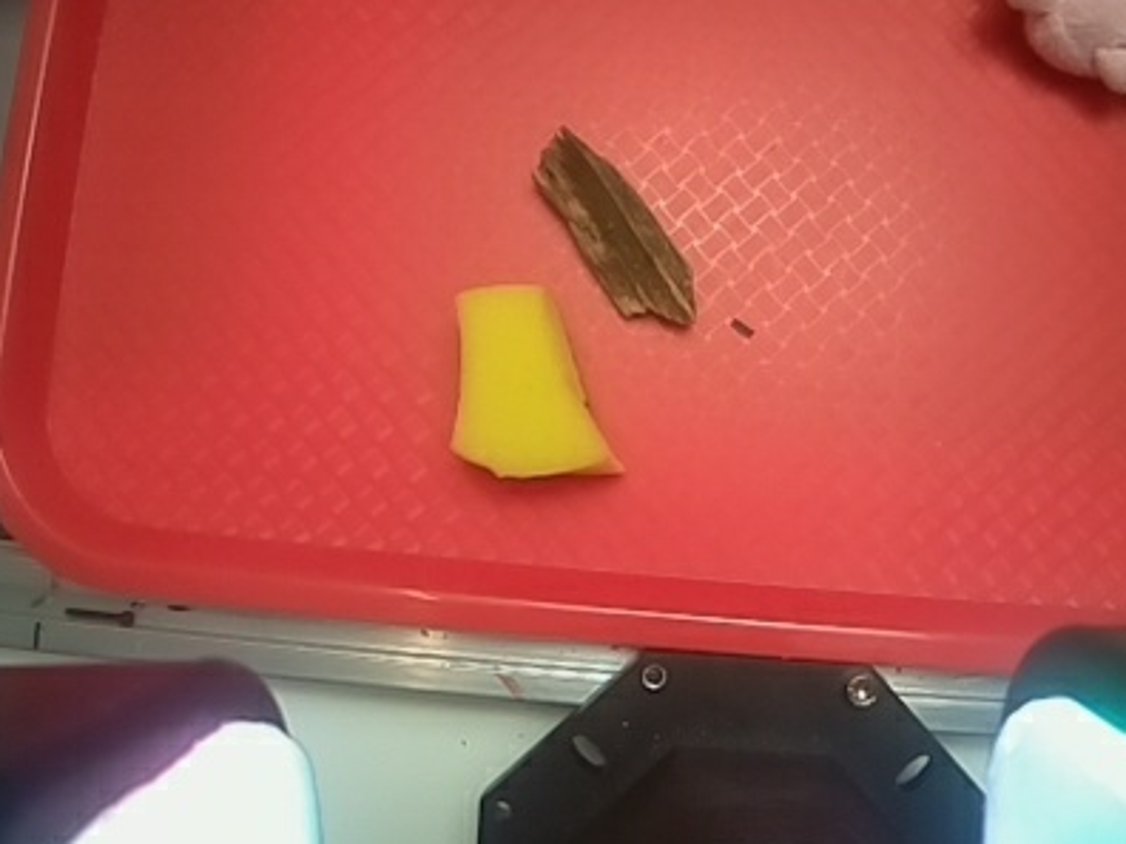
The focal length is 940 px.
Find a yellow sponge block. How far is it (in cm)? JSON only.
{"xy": [524, 387], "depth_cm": 25.7}
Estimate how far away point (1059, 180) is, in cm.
28.9
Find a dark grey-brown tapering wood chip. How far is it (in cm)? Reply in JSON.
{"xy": [615, 225], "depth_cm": 27.4}
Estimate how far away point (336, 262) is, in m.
0.29
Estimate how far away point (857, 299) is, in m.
0.29
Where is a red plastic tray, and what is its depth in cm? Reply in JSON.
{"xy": [985, 529], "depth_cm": 28.0}
